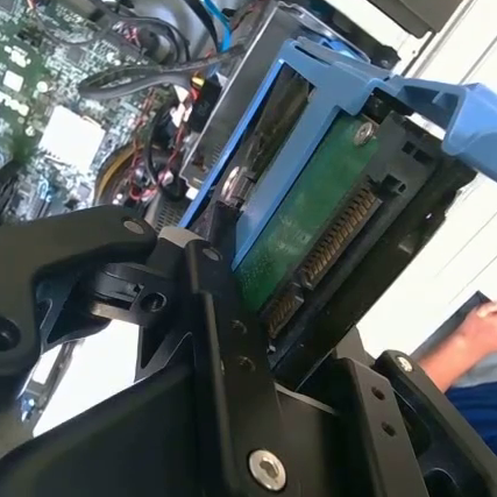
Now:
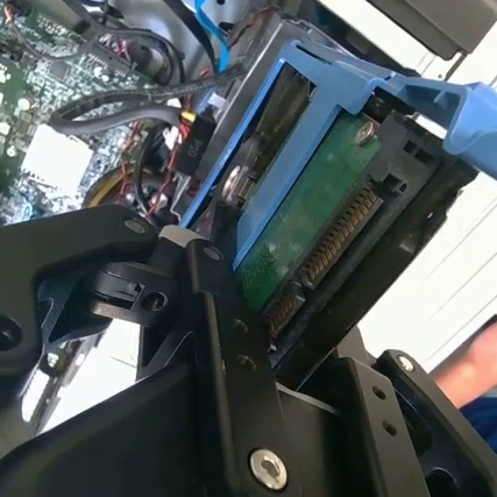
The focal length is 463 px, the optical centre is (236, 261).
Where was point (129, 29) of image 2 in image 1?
[140, 17]
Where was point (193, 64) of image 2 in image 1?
[198, 48]
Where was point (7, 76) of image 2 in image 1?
[27, 61]
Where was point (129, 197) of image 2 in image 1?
[138, 172]
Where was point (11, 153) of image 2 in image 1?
[29, 132]
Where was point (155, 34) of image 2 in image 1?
[163, 21]
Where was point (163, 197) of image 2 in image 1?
[169, 174]
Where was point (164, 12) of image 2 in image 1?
[171, 2]
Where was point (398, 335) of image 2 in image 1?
[389, 309]
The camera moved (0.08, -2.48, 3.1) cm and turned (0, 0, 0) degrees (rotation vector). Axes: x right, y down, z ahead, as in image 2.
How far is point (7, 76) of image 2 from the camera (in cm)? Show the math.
In image 1: (27, 61)
Lens distortion: small
Corrected for the turn = (27, 61) rotated by (0, 0, 0) degrees = (27, 61)
Disparity in x = 27 - 7 = 20 px
Pixels from centre = 27 - 236 = -209 px
Depth = (focal length × move right - pixels from centre × move ahead) / disparity = (463 × 0.08 - (-209) × 3.1) / 20 = (37.04 - (-647.9)) / 20 = 684.94 / 20 = 34.2 cm
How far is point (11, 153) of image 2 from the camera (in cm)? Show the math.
In image 1: (29, 132)
Lens distortion: small
Corrected for the turn = (29, 132) rotated by (0, 0, 0) degrees = (29, 132)
Disparity in y = 132 - 153 = -21 px
Pixels from centre = 132 - 261 = -129 px
Depth = (focal length × move down - pixels from centre × move ahead) / disparity = (463 × (-2.48) - (-129) × 3.1) / (-21) = (-1148.24 - (-399.9)) / (-21) = -748.34 / (-21) = 35.6 cm
